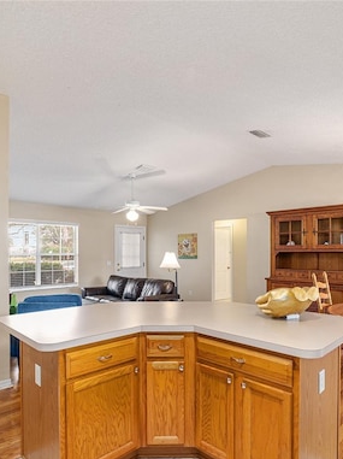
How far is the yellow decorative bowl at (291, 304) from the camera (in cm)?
203.7
